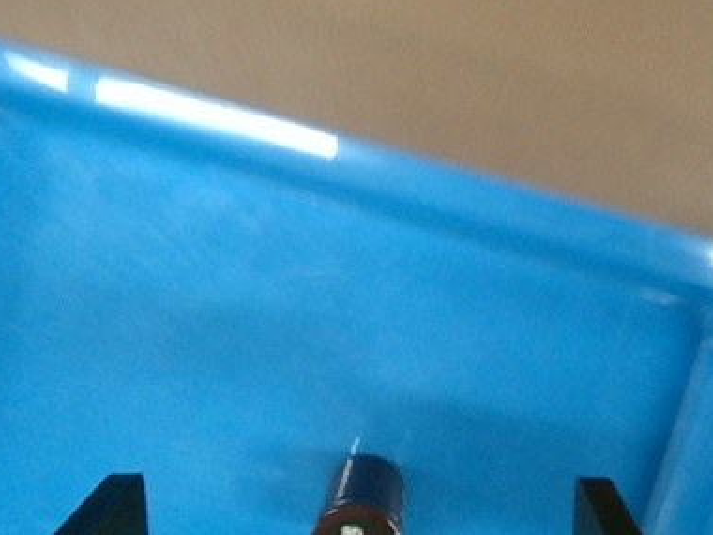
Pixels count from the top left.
The spot at [455, 284] sits 0.266m from the camera.
The camera is separated from the capacitor at [359, 526] by 0.233m.
Straight-line distance, the spot at [565, 4] to the spot at [646, 385]: 0.141m.
